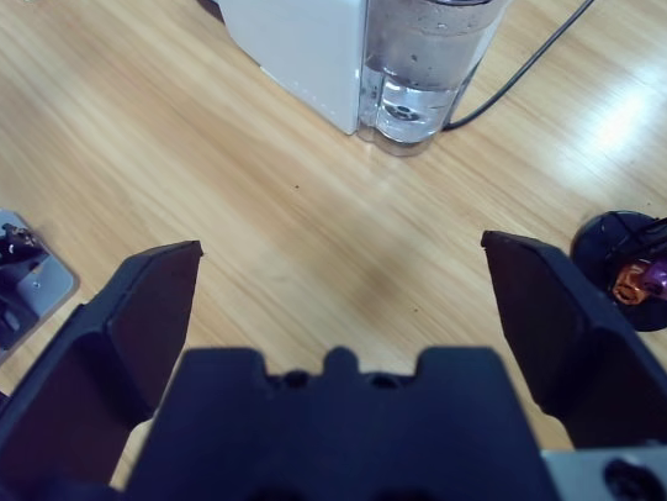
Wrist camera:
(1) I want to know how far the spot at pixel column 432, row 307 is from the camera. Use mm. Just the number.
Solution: 320
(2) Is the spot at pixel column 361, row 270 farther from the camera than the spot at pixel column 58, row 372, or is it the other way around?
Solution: spot at pixel column 361, row 270
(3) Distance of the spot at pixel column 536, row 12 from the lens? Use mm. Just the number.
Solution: 414
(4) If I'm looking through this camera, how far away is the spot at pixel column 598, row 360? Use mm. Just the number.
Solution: 71
